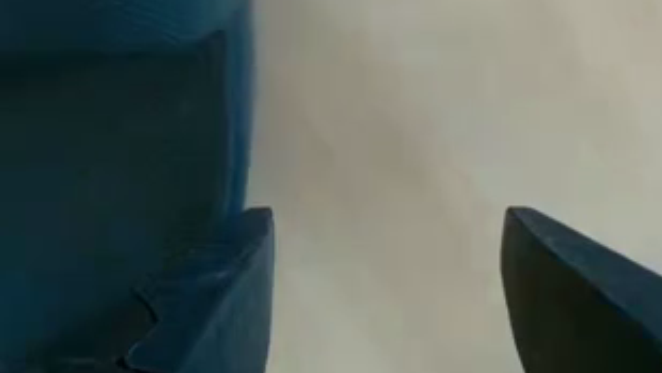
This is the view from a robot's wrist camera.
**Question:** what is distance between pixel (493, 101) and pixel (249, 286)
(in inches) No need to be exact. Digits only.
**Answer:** 3

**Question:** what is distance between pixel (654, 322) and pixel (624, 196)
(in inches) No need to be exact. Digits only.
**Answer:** 3

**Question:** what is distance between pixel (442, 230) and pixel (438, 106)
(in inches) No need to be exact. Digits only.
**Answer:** 1

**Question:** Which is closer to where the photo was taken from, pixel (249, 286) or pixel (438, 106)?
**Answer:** pixel (249, 286)

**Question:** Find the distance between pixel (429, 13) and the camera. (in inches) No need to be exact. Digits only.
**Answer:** 5

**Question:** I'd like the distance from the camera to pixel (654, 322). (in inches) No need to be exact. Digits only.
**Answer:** 3

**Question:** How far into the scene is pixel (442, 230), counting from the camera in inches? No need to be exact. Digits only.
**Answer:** 6

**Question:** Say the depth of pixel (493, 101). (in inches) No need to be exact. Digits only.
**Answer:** 5

